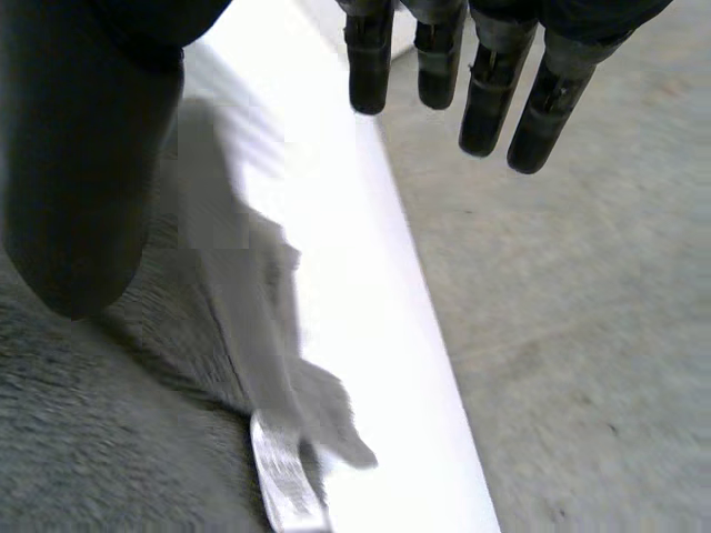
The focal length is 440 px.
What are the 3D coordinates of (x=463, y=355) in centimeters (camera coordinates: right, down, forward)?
(16.1, 13.4, 62.9)

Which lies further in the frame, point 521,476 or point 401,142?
point 401,142

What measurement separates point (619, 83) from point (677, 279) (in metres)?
0.290

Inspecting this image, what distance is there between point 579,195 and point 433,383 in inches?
13.02

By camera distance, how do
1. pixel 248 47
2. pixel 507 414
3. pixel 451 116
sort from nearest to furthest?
pixel 248 47 < pixel 507 414 < pixel 451 116

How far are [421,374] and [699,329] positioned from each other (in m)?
0.324

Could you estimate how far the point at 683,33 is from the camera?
589mm

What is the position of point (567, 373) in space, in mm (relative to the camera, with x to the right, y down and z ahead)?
(276, 142, 556)

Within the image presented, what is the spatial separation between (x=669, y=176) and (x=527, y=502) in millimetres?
452

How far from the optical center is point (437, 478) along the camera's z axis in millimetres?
440

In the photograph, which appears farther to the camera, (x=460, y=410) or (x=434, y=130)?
(x=434, y=130)

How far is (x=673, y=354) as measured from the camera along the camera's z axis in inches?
19.90

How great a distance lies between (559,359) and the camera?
565 millimetres

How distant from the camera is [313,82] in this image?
58.7cm

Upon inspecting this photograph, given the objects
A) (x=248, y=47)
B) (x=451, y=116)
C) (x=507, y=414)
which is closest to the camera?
(x=248, y=47)

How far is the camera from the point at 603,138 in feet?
1.995

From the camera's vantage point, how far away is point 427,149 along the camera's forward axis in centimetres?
75.2

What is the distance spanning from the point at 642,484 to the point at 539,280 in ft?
0.862

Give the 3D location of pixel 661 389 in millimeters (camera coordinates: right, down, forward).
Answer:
(360, 147, 503)

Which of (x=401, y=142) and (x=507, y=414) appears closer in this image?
(x=507, y=414)

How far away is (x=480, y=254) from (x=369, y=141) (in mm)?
258

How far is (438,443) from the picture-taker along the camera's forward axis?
479 mm

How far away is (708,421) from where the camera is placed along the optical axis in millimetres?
475
